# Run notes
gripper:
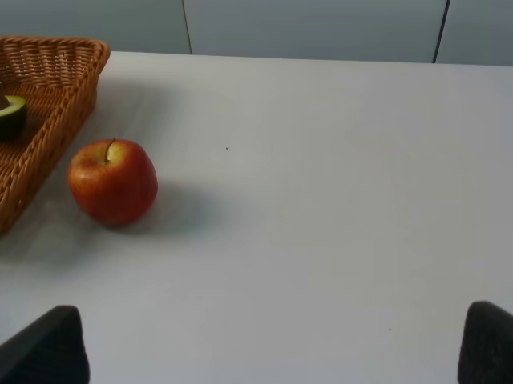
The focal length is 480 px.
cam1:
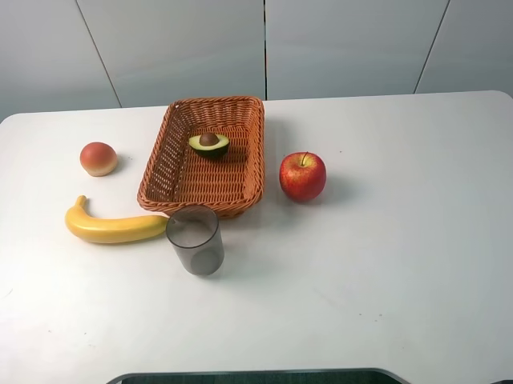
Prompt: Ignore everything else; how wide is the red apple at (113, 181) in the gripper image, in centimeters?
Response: 7.7

